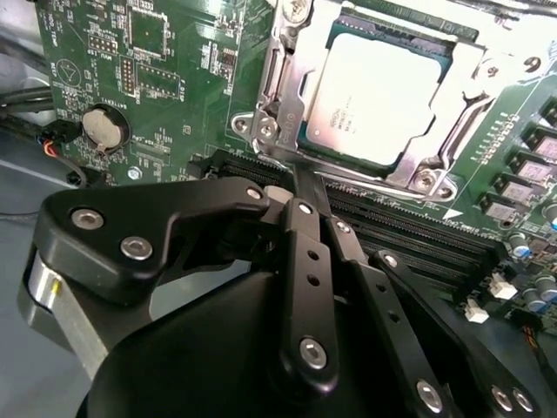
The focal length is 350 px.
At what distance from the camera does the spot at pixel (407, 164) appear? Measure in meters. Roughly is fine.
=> 0.14 meters
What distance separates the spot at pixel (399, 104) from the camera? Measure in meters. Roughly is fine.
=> 0.13 meters
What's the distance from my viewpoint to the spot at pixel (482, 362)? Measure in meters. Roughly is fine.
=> 0.09 meters
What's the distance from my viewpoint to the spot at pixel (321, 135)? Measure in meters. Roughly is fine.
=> 0.14 meters
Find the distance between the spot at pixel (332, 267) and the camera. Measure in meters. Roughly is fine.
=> 0.11 meters
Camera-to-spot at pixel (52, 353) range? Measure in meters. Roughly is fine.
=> 0.13 meters
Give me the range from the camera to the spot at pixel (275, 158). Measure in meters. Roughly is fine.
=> 0.16 meters
